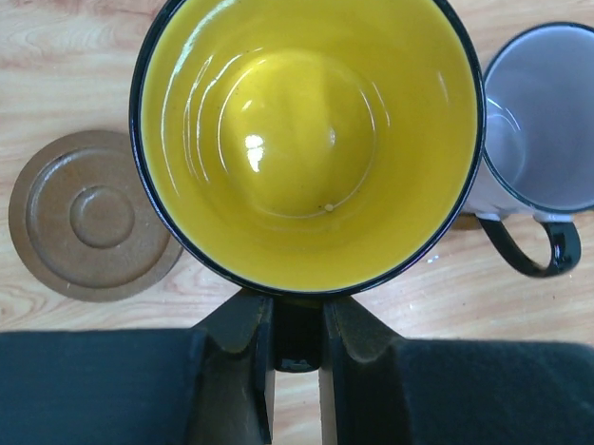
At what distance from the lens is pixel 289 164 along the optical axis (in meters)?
0.127

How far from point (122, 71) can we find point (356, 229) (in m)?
0.213

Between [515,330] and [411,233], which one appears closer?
[411,233]

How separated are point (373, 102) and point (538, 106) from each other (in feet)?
0.497

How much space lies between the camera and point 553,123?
0.694ft

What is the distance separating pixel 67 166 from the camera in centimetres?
23.7

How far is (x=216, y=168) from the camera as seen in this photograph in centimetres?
12.2

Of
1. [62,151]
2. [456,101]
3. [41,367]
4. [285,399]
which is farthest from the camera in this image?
[285,399]

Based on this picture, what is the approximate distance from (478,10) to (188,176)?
26.3 cm

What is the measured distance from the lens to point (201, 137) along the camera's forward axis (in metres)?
0.117

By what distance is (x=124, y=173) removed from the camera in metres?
0.239

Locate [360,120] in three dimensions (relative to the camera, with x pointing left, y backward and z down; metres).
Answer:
(-0.022, -0.126, -0.035)

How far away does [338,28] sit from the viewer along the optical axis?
0.110 m

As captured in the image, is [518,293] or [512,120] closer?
[512,120]

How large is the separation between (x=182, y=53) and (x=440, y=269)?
22.7cm

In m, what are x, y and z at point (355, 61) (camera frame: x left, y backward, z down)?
(-0.019, -0.118, -0.051)

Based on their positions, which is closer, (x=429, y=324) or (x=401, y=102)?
(x=401, y=102)

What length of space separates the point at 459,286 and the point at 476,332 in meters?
0.036

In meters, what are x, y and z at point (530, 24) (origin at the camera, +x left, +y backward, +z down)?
(-0.170, -0.265, -0.144)

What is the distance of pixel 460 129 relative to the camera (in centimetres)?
9.9

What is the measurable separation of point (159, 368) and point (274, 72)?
0.107 metres

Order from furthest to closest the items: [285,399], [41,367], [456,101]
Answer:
[285,399] → [456,101] → [41,367]

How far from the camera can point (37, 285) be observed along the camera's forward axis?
24.5 cm
